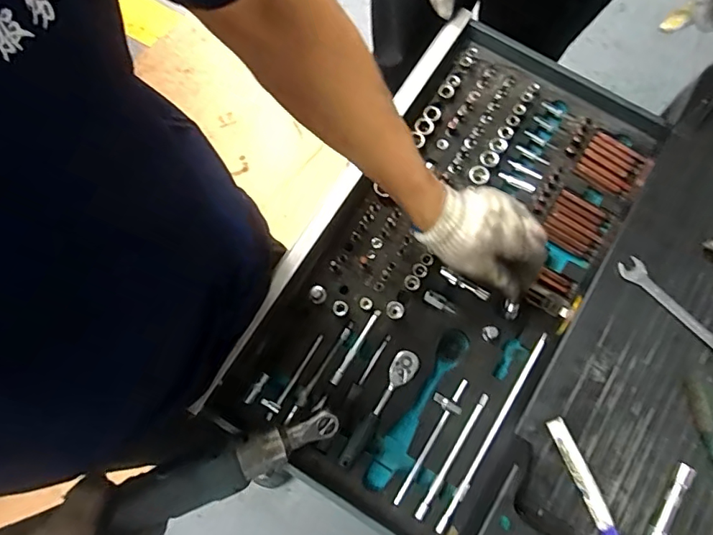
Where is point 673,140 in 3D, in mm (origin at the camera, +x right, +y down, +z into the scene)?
(358, -144, 546)

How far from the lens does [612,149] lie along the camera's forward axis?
64.2 cm

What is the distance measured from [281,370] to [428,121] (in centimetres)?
36.5

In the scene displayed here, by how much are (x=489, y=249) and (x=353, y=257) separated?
0.629 ft

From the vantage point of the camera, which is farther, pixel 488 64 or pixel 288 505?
pixel 288 505

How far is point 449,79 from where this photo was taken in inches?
26.65

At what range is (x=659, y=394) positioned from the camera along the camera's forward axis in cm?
47.7

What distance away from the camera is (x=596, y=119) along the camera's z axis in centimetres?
66.0

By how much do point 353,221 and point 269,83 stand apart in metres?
0.254

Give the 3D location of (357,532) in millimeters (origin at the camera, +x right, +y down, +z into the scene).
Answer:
(5, 700, 1347)

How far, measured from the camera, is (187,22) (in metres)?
1.700

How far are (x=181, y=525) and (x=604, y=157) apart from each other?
4.519 feet

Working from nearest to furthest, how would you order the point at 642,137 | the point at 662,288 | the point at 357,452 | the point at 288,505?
the point at 662,288 → the point at 357,452 → the point at 642,137 → the point at 288,505

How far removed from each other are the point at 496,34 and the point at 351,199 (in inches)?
11.90

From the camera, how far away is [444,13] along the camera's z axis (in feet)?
2.174

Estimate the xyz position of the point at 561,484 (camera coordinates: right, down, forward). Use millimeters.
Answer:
(192, 203, 461)

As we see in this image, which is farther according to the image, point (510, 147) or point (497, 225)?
point (510, 147)

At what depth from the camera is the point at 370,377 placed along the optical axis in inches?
23.23

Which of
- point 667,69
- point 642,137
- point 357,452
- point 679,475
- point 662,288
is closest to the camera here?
point 679,475

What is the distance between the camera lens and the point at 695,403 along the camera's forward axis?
46.3 cm

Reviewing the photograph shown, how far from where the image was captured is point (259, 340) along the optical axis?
0.600 meters

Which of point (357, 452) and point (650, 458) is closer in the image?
point (650, 458)

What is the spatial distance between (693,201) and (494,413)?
0.322 metres
